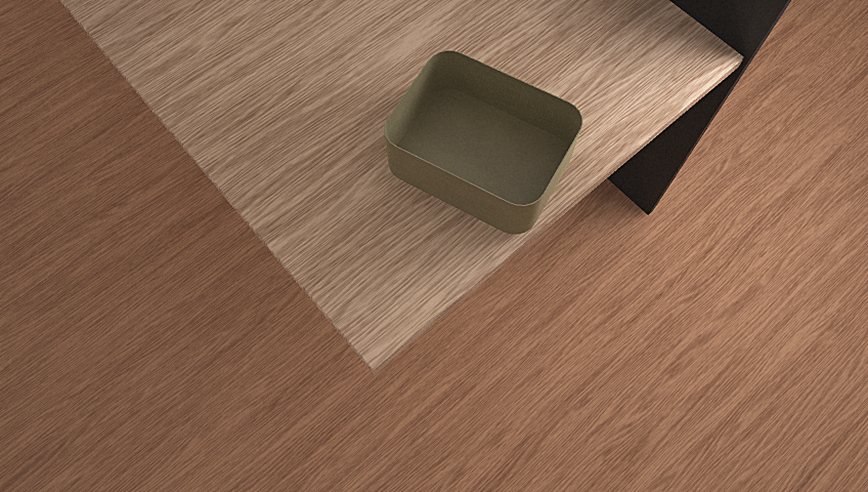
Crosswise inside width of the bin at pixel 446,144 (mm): 206 millimeters
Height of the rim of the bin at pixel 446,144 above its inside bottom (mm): 101 millimeters
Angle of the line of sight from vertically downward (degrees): 23 degrees
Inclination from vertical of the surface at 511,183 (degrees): 90 degrees
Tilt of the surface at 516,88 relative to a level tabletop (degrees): 90 degrees
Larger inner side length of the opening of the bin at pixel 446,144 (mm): 273 millimeters
